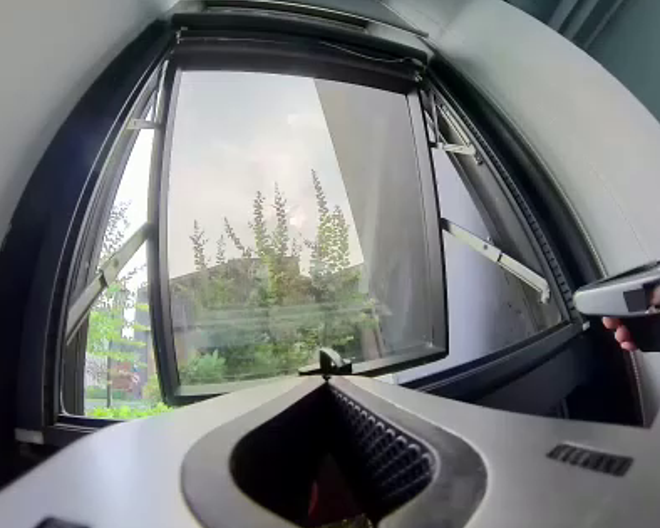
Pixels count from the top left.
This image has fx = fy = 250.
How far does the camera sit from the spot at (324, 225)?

Approximately 58.7 centimeters.

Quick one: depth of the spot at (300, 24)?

Approximately 47.3 centimeters.

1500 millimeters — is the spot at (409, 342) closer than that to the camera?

Yes.

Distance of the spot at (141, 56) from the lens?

Approximately 30.6 centimeters.

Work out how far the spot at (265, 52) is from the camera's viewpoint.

Approximately 49.7 centimeters.

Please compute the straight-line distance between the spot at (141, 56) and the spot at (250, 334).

Approximately 58.5 centimeters.

